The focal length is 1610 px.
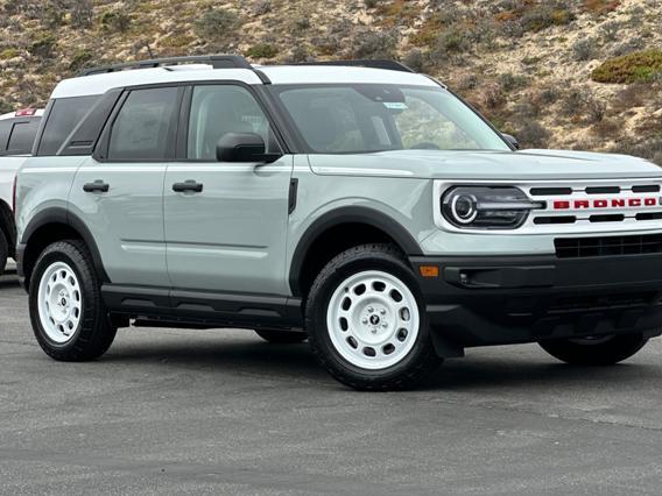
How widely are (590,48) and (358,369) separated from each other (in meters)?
38.5

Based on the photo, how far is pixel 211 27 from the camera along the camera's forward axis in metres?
55.5

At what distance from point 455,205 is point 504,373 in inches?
67.3

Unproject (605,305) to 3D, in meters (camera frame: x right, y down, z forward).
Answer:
(1.56, 0.33, 9.15)

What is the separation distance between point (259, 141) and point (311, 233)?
67 centimetres

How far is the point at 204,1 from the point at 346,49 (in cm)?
980

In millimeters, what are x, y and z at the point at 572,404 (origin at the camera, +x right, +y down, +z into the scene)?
(1307, 847, 8692)

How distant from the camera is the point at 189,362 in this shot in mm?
11040

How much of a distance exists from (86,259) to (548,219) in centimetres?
353

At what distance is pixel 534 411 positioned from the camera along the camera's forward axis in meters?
8.46

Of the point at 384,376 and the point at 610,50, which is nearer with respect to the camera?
the point at 384,376

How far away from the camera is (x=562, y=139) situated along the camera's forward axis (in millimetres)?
41231

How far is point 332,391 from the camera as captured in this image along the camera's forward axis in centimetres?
934

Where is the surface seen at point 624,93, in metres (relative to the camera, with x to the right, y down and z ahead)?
(7.81, -4.12, 42.87)

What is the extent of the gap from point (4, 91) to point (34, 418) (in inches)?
1862

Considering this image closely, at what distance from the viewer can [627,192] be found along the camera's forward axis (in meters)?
9.28

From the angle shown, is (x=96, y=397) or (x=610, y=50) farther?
(x=610, y=50)

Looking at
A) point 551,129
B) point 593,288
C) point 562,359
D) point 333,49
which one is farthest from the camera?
point 333,49

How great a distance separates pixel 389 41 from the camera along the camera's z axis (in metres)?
50.7

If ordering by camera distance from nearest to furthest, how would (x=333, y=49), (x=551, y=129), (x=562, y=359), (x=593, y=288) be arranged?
(x=593, y=288), (x=562, y=359), (x=551, y=129), (x=333, y=49)

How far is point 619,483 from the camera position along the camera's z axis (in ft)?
21.5

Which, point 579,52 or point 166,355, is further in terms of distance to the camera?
point 579,52

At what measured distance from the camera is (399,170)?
9036 millimetres
